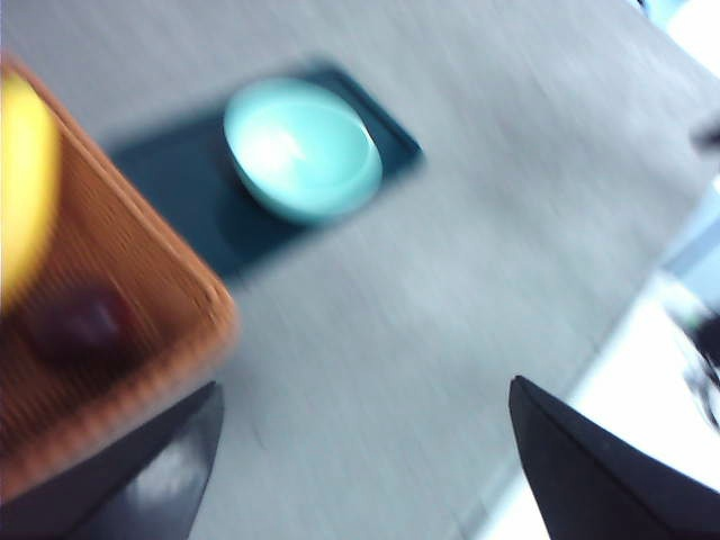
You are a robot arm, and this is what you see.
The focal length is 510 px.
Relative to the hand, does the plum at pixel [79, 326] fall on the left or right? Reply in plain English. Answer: To center on the plum at pixel [79, 326], the arm must translate left.
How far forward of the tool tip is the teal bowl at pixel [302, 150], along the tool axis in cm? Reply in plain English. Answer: Along the gripper's pointing direction, the teal bowl at pixel [302, 150] lies ahead of the fingertips by 37.8 centimetres.
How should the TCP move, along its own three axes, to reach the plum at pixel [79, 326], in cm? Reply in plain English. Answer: The hand-frame displacement from the fingertips to the plum at pixel [79, 326] is 16.8 centimetres left, 6.4 centimetres down and 16.2 centimetres forward.
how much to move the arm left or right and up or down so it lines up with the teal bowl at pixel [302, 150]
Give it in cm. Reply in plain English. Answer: In its own frame, the gripper should go toward the teal bowl at pixel [302, 150] by 6.3 centimetres left and 1.0 centimetres up.
